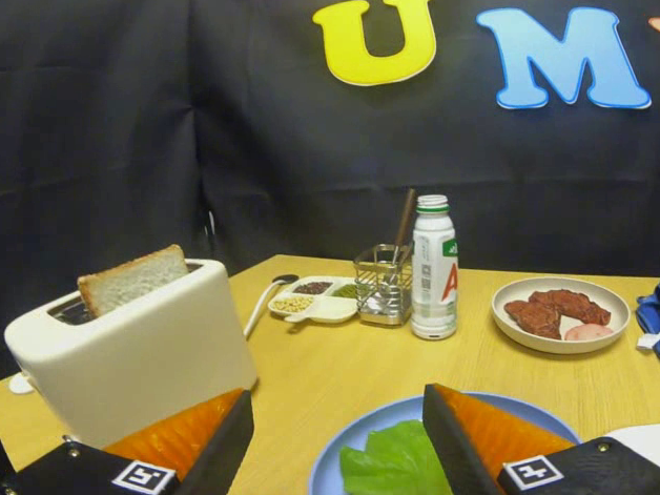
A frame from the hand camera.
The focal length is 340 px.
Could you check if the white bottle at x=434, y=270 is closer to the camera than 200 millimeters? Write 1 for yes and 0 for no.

0

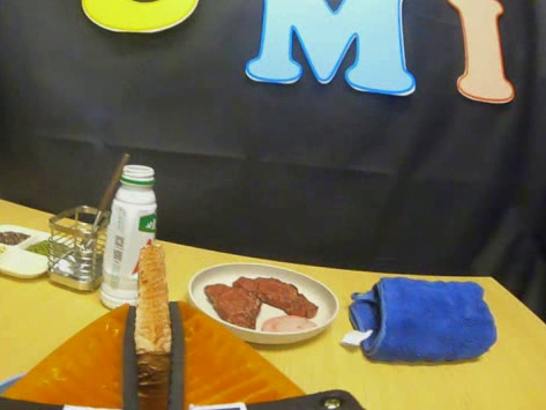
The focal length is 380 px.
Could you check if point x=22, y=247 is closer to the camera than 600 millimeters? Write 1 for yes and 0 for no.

1

